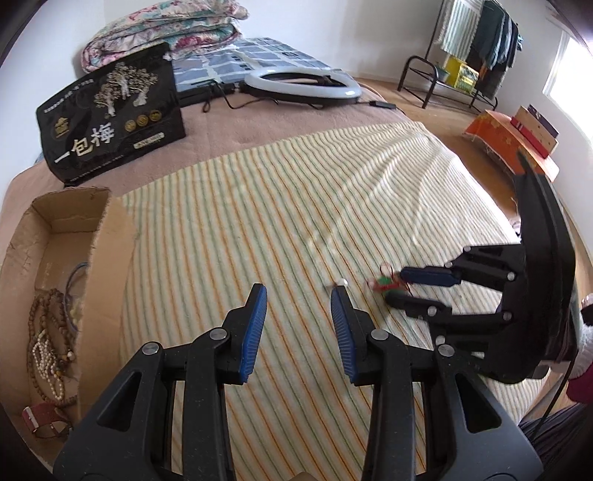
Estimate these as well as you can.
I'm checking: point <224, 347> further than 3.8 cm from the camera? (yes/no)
yes

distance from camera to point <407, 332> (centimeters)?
17 cm

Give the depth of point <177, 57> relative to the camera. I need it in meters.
0.65 m

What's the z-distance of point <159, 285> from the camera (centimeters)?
16 cm

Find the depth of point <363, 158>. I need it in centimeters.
28 cm

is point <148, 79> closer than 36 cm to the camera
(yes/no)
yes

